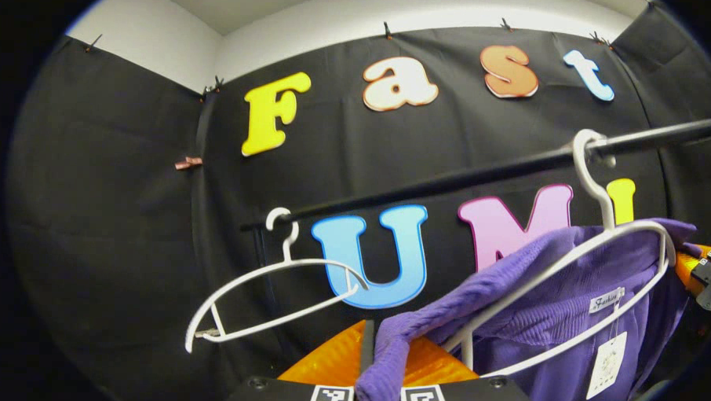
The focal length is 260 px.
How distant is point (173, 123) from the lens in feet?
2.650

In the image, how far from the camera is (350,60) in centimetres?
78.9

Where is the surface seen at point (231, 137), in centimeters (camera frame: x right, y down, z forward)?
(-48.9, -27.4, 87.4)

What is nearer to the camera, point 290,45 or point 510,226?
point 510,226

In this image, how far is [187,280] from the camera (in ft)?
2.422

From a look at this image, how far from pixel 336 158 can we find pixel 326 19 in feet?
3.758

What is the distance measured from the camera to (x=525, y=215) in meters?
0.554

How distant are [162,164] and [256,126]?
421mm

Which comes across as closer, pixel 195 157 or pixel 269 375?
pixel 269 375

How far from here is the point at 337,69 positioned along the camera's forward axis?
79.5 centimetres

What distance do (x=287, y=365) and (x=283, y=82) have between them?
1191 mm

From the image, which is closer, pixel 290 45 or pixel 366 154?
pixel 366 154

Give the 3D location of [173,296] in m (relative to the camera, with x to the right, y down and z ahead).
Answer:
(-0.659, 0.381, 0.659)

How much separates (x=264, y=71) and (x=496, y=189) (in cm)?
101.8

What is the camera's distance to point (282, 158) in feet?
2.612

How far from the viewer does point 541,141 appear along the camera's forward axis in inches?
20.43

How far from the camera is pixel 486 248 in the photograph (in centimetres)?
57.0
